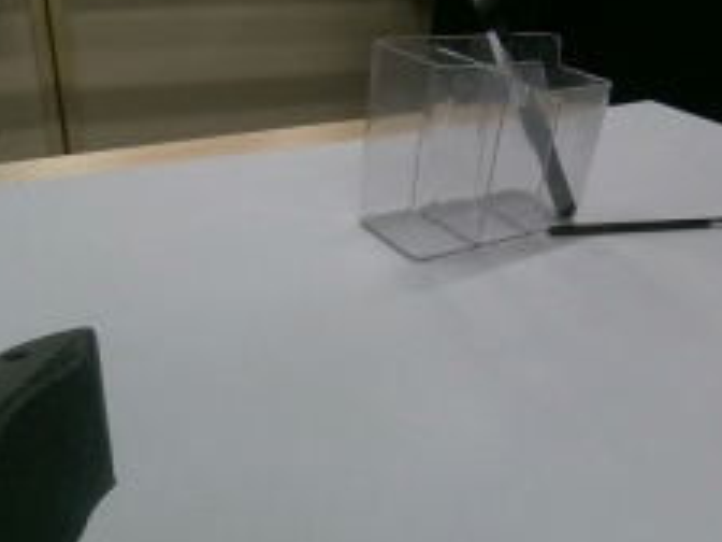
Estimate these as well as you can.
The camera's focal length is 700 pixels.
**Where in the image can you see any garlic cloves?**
I can't spot any garlic cloves.

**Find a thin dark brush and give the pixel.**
(636,227)

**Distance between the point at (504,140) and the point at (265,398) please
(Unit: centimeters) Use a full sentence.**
Between the point at (504,140) and the point at (265,398), the distance is 18.6 cm.

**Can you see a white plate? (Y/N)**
N

